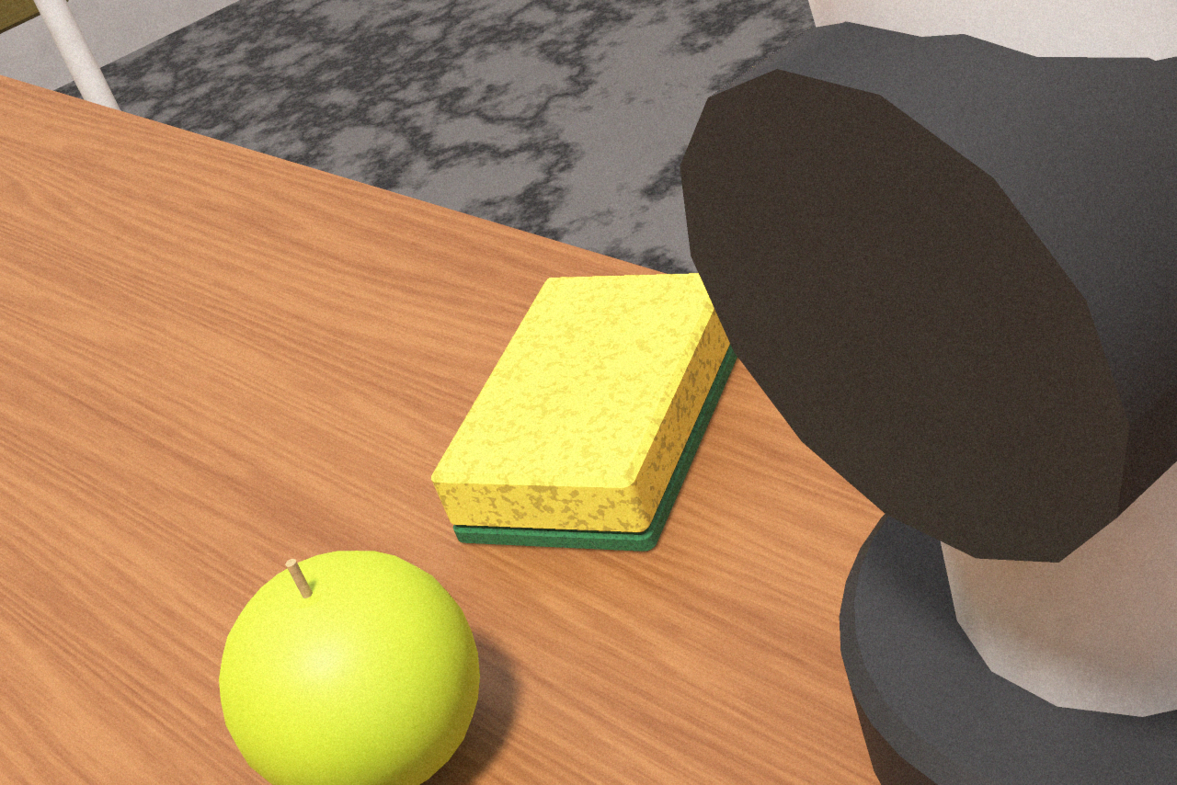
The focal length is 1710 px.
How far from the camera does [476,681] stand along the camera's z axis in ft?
1.314

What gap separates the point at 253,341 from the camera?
594mm

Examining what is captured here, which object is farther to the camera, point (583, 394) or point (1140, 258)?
point (583, 394)

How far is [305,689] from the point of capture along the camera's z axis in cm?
37.5

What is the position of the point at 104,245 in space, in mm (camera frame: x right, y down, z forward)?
(-194, -59, 685)

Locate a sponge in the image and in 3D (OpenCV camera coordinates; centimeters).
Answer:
[589,415], at (0.0, 0.6, 46.3)

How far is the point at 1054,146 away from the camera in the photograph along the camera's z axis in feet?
0.777

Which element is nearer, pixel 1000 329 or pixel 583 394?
pixel 1000 329

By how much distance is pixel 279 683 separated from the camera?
0.377 metres

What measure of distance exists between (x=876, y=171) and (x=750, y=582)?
0.651 ft

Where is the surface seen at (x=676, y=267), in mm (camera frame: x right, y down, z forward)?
(114, -162, 2224)

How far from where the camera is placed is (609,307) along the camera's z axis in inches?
19.76

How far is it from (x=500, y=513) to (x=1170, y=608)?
0.656 ft

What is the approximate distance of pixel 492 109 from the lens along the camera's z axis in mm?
2735

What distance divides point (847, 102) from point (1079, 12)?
3.5 centimetres

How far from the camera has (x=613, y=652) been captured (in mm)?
427

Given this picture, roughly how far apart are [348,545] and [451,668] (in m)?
0.110

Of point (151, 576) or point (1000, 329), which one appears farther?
point (151, 576)
